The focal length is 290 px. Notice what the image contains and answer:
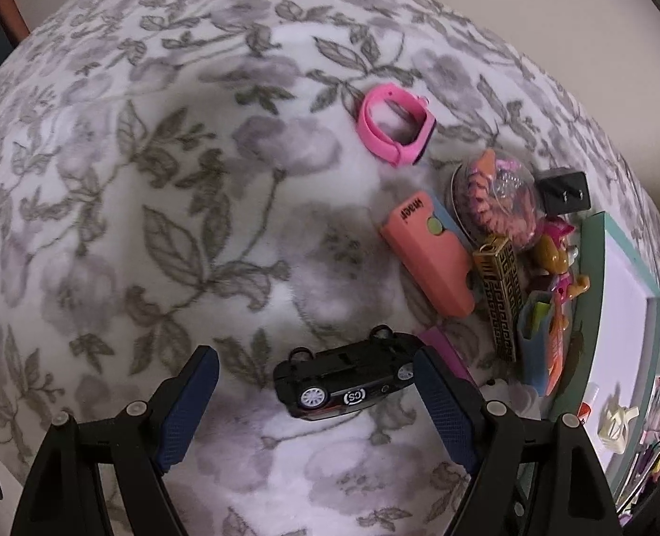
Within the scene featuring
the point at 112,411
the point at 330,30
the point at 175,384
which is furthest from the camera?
the point at 330,30

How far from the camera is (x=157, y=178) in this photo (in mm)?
149

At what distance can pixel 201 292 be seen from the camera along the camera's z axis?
14.2 centimetres

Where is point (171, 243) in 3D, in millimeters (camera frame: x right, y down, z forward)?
(-88, -14, 144)

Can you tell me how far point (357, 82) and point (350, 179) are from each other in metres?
0.086

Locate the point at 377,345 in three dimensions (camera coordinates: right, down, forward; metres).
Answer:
(0.023, 0.037, 0.136)

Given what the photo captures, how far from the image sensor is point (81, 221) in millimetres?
136

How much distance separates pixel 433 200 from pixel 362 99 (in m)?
0.092

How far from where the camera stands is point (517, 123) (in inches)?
7.96

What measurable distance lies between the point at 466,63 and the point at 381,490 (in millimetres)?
351

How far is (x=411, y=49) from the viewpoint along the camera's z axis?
199 millimetres

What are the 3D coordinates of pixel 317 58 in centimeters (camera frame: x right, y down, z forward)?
(-0.7, -16.2, 18.3)

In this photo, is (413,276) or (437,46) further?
(437,46)

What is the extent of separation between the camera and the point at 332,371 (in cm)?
12.1

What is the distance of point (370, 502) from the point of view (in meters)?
0.133

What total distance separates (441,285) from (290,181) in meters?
0.101

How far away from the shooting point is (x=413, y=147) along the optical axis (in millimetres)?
157

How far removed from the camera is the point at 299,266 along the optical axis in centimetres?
15.3

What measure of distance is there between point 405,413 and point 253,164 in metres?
0.169

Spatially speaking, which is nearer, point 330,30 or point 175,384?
point 175,384

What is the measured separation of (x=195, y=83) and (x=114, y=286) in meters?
0.153

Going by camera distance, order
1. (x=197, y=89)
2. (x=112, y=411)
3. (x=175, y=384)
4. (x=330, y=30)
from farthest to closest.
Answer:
(x=330, y=30), (x=197, y=89), (x=112, y=411), (x=175, y=384)

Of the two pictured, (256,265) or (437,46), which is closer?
(256,265)
